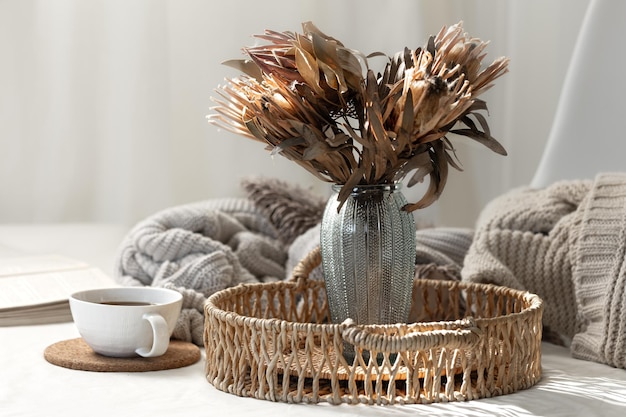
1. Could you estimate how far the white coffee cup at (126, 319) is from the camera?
Looks like 1.40 m.
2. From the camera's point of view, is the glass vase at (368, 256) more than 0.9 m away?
Yep
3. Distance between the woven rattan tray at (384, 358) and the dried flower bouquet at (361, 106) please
Around 0.26 m.
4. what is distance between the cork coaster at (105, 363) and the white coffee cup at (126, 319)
About 0.06 m apart.
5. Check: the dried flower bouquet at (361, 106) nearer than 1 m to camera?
Nope
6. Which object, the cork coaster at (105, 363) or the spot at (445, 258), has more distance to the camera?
The spot at (445, 258) lies farther out.
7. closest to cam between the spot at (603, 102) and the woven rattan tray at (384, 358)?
Closer: the woven rattan tray at (384, 358)
